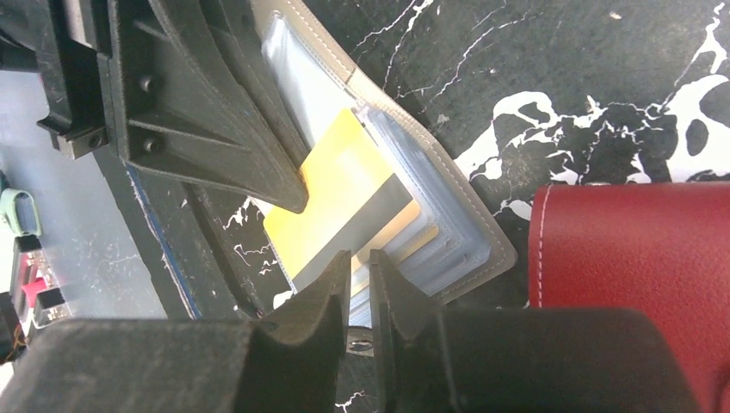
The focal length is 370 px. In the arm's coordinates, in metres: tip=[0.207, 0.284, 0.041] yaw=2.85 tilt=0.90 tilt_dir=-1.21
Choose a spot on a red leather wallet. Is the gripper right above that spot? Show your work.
Red leather wallet: pixel (629, 241)
Where the gripper would land: (369, 254)
Offset right in the picture ~ 0.086 m
Offset up in the picture ~ 0.022 m
Picture right, in the arm's axes = (cos(yaw), sin(yaw)) = (cos(2.85), sin(2.85)) = (-0.958, 0.287)
Picture up, in the arm's axes = (-sin(yaw), cos(yaw)) = (-0.287, -0.958)
Move = offset right * picture right + offset up * picture up = 0.086 * (-0.958, 0.287) + 0.022 * (-0.287, -0.958) = (-0.089, 0.004) m
Target = tip + move = (0.207, 0.284) + (-0.089, 0.004) = (0.118, 0.288) m
Length of the move = sqrt((-0.089)**2 + 0.004**2) = 0.089 m
Lined up (within 0.02 m)? 0.089 >= 0.02, so no
